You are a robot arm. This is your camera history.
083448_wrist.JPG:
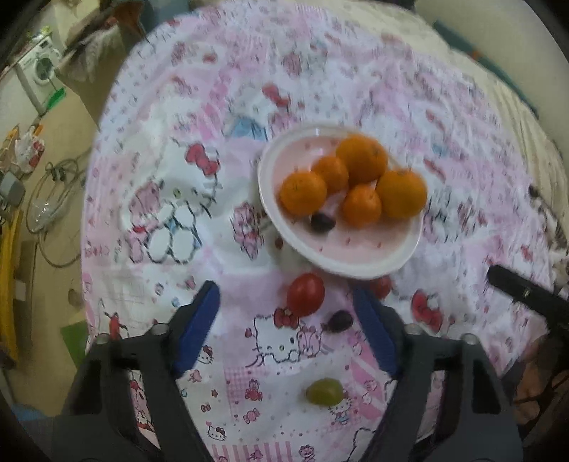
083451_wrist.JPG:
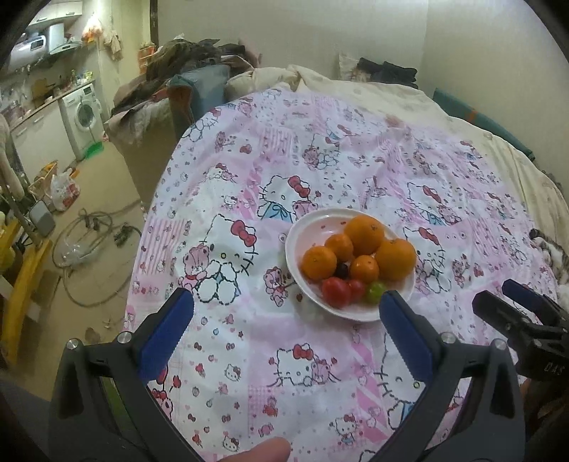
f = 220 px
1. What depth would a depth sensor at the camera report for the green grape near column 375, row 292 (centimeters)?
25.6
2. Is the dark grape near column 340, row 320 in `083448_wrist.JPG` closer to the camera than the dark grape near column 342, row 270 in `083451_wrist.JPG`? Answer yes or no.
yes
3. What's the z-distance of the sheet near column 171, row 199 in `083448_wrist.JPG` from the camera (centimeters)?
19.5
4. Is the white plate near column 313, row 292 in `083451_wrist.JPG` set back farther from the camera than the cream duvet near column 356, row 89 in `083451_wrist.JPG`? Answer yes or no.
no
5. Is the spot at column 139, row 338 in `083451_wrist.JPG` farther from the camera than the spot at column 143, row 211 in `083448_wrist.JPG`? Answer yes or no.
no
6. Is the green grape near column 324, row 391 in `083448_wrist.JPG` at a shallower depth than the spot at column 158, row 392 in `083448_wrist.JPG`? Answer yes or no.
no
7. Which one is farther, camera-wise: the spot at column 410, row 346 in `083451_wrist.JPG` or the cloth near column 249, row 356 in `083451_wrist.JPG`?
cloth near column 249, row 356 in `083451_wrist.JPG`
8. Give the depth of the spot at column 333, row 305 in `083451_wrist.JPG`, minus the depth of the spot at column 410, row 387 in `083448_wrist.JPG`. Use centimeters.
19.5
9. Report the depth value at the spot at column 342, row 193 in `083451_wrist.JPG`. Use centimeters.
39.8
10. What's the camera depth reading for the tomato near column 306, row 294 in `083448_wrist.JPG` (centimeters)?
17.7
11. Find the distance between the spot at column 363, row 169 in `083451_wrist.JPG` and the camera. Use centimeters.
46.3
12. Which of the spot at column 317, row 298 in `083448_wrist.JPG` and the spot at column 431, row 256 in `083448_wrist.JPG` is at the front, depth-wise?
spot at column 317, row 298 in `083448_wrist.JPG`
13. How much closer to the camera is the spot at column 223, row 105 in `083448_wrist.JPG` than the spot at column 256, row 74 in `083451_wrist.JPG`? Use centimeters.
49.5
